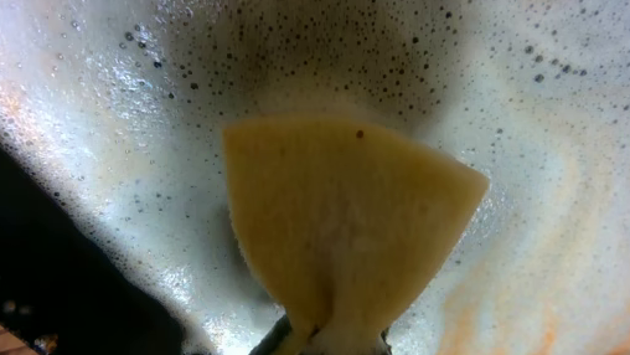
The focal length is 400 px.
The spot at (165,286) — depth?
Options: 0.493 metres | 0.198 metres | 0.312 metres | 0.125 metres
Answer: 0.125 metres
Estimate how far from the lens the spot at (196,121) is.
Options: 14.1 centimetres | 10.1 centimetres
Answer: 10.1 centimetres
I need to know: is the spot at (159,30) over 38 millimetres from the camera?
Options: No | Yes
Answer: Yes
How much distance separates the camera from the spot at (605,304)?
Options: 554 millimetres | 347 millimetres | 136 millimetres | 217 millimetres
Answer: 136 millimetres
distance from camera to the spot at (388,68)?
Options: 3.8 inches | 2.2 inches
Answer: 3.8 inches
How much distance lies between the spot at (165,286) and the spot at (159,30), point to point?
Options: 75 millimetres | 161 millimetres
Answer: 75 millimetres
